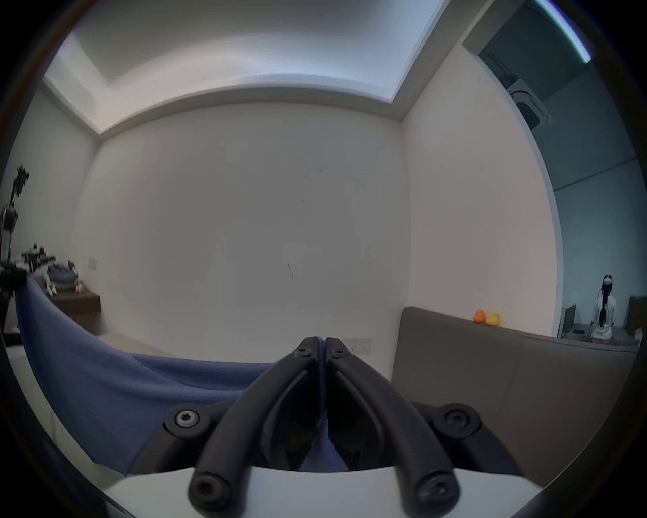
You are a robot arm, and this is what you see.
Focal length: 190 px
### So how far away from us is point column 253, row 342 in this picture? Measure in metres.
0.92 m

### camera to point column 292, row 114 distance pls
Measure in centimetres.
111 cm

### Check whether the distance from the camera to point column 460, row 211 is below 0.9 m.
Yes

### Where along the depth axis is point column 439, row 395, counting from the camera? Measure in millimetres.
519 mm

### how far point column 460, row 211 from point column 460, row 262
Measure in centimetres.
21 cm

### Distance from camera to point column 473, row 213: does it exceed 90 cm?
No

